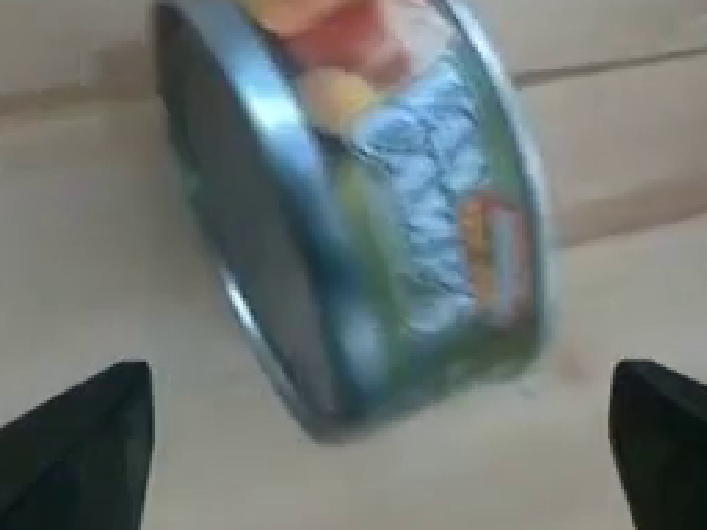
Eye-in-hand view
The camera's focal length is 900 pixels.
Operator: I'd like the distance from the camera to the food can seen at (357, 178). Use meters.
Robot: 0.118
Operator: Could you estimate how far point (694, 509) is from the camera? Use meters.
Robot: 0.092
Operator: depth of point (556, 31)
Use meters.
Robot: 0.221
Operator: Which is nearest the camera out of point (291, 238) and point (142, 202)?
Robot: point (291, 238)
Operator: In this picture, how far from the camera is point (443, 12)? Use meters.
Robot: 0.125
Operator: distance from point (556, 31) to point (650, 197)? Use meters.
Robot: 0.053
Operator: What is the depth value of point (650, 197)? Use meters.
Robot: 0.242
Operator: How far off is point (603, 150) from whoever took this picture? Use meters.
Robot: 0.233
